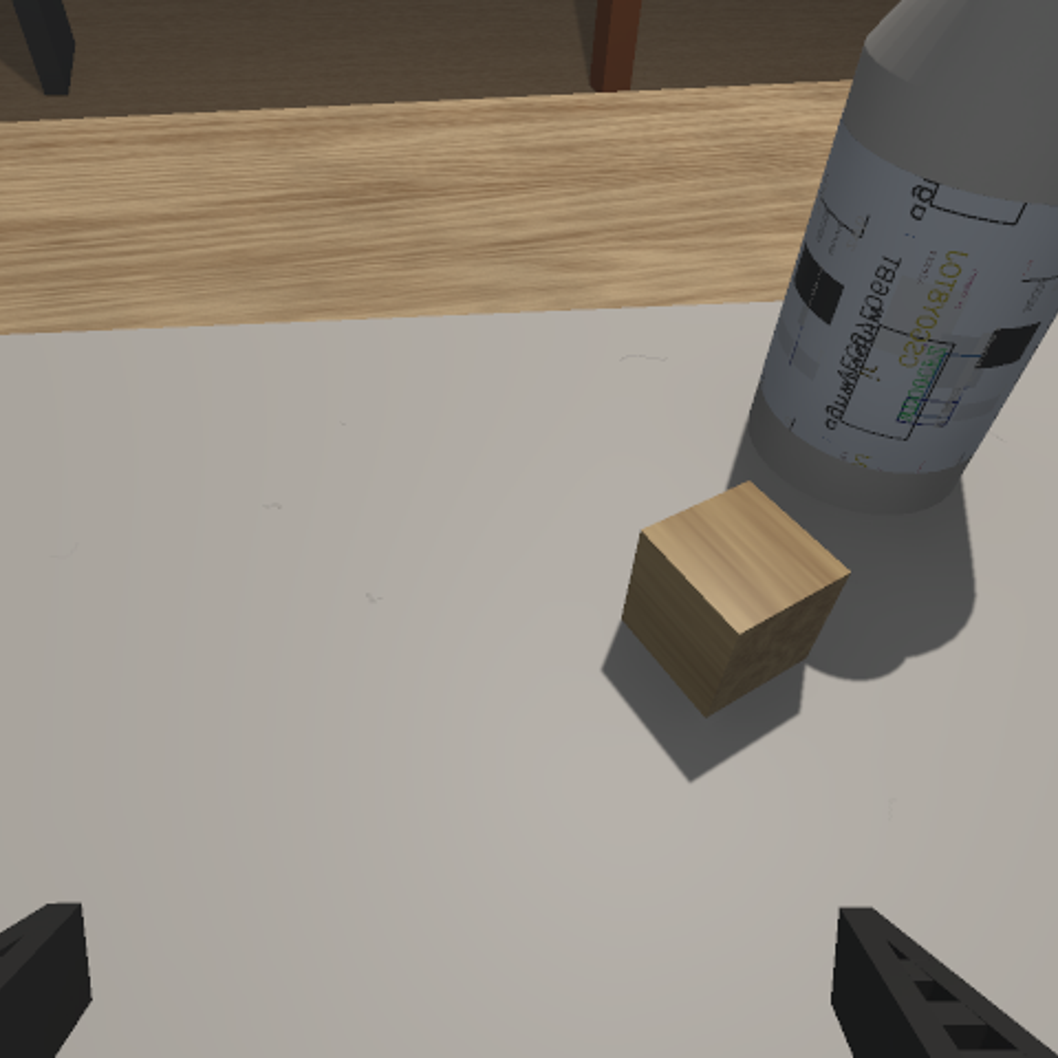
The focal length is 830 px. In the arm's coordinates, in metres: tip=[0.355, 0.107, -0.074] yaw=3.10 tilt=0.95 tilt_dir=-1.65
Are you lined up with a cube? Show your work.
Cube: pixel (730, 596)
Where the gripper would land if it went straight down: (464, 1003)
Gap right in the image ≈ 0.045 m
Gap up in the image ≈ 0.062 m
Image right, in the arm's axes = (cos(yaw), sin(yaw)) = (cos(3.10), sin(3.10)) = (-0.999, 0.042)
Image up, in the arm's axes = (-sin(yaw), cos(yaw)) = (-0.042, -0.999)
Move = gap right × image right + gap up × image up = 0.045 × (-0.999, 0.042) + 0.062 × (-0.042, -0.999) = (-0.048, -0.060) m
Goal = tip + move = (0.355, 0.107) + (-0.048, -0.060) = (0.307, 0.047) m
Distance to move = √((-0.048)² + (-0.060)²) = 0.077 m
Lined up (within 0.02 m)? 0.077 ≥ 0.02, so no
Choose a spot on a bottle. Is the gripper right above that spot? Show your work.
Bottle: pixel (953, 232)
Where the gripper would land if it went straight down: (464, 1003)
Gap right in the image ≈ 0.087 m
Gap up in the image ≈ 0.119 m
Image right, in the arm's axes = (cos(yaw), sin(yaw)) = (cos(3.10), sin(3.10)) = (-0.999, 0.042)
Image up, in the arm's axes = (-sin(yaw), cos(yaw)) = (-0.042, -0.999)
Move = gap right × image right + gap up × image up = 0.087 × (-0.999, 0.042) + 0.119 × (-0.042, -0.999) = (-0.092, -0.115) m
Goal = tip + move = (0.355, 0.107) + (-0.092, -0.115) = (0.263, -0.008) m
Distance to move = √((-0.092)² + (-0.115)²) = 0.147 m
Lined up (within 0.02 m)? 0.147 ≥ 0.02, so no
